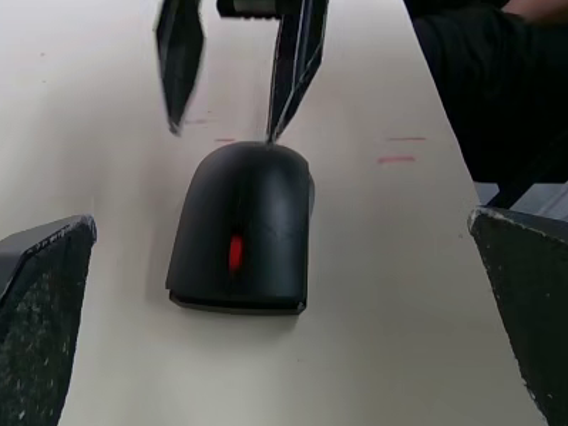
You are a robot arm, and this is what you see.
> For this image, determine the depth of the spot at pixel [16, 315]. Use millimetres. Answer in a sentence.
Measured from the camera, the spot at pixel [16, 315] is 67 millimeters away.
> what is distance of the spot at pixel [400, 97] to the camera
Use millimetres. Answer in a sentence.
The distance between the lens and the spot at pixel [400, 97] is 358 millimeters.
> Is the spot at pixel [244, 361] in front of the spot at pixel [340, 164], as seen from the camera? Yes or no?
yes
> Between the spot at pixel [174, 240] and the spot at pixel [244, 361], how far is it in millimetres? Answer in a sentence.
The distance of the spot at pixel [244, 361] from the spot at pixel [174, 240] is about 77 millimeters.
> The spot at pixel [530, 275] nearer to the lens than the spot at pixel [174, 240]? Yes or no?
yes
> What's the distance from my viewpoint to the spot at pixel [563, 297] in millimetres? Answer in a sentence.
From the viewpoint of this photo, the spot at pixel [563, 297] is 80 millimeters away.
